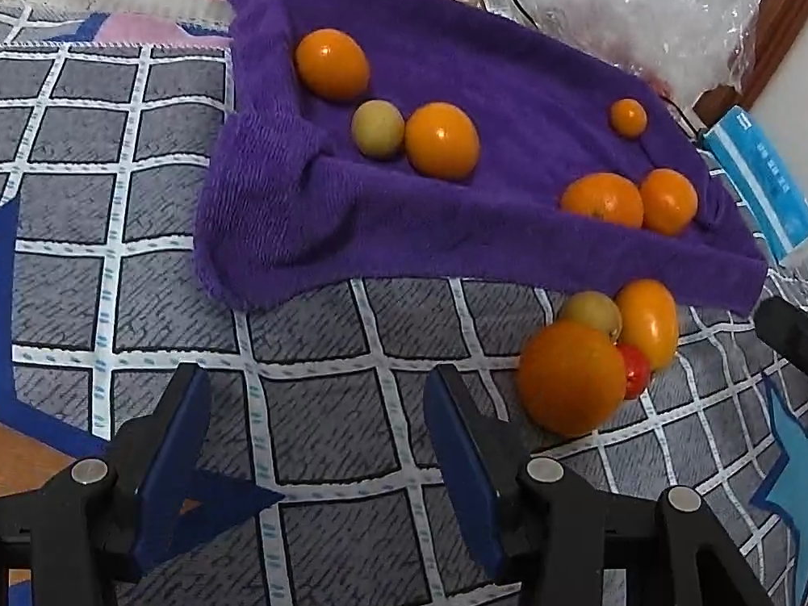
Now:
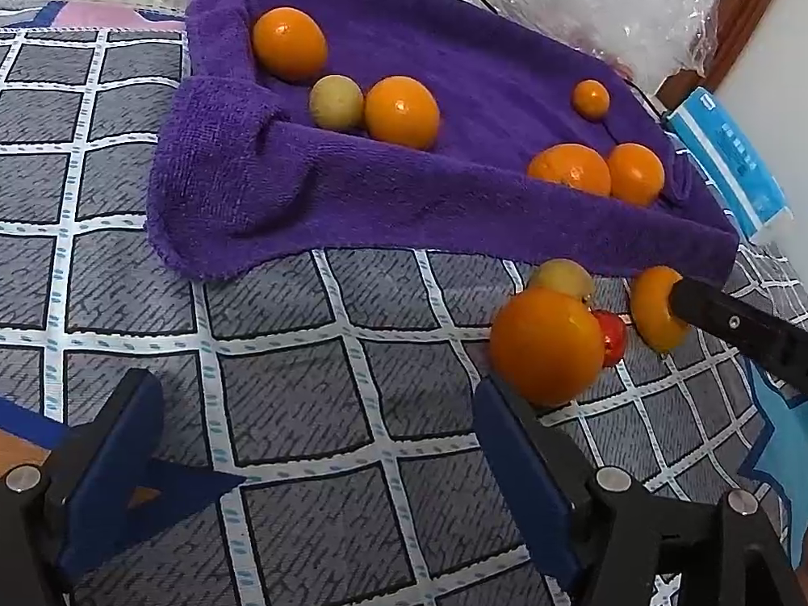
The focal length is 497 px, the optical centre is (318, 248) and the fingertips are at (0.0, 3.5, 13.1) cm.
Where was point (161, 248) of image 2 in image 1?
[207, 280]
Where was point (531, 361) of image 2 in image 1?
[555, 390]
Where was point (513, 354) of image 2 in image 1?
[539, 383]
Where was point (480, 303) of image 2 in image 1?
[510, 332]
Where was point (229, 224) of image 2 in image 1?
[272, 255]
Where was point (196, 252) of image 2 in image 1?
[240, 281]
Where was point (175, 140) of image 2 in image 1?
[222, 175]
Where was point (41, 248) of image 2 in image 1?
[89, 268]
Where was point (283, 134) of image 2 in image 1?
[327, 170]
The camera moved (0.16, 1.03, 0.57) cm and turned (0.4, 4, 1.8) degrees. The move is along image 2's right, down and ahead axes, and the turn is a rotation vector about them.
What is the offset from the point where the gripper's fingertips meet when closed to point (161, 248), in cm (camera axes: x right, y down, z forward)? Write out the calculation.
Match in image 1: (207, 280)
Lens distortion: small
Without the rotation = (207, 280) rotated by (-0.4, -4, -1.8) degrees = (171, 288)
Parallax in y = 288 − 248 = 40 px
Pixels from centre = 288 − 248 = 40 px
Depth = (focal length × move down − pixels from centre × move ahead) ÷ parallax = (497 × 1.03 − 40 × 0.57) ÷ 40 = (511.91 − 22.8) ÷ 40 = 489.11 ÷ 40 = 12.2 cm
Right of the camera = (x − centre x) × depth ÷ focal length = (161 − 318) × 12.2 ÷ 497 = -3.9 cm
Down from the camera = (y − centre y) × depth ÷ focal length = (248 − 248) × 12.2 ÷ 497 = 0.0 cm
From the fingertips = (right, down, depth) − fingertips = (-3.9, 0.0, 12.2) − (0.0, 3.5, 13.1) = (-3.9, -3.5, -0.9) cm
Would the fingertips close on that exact spot? no
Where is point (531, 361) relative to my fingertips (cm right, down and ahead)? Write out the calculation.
Match in image 1: (555, 390)
Lens distortion: too large to triangulate
Depth ≈ 13.9 cm
Right of the camera ≈ 6.5 cm
Down from the camera ≈ 3.4 cm
From the fingertips = (right, down, depth) − fingertips = (6.5, 3.4, 13.9) − (0.0, 3.5, 13.1) = (6.5, -0.1, 0.8) cm
Would the fingertips close on that exact spot? no
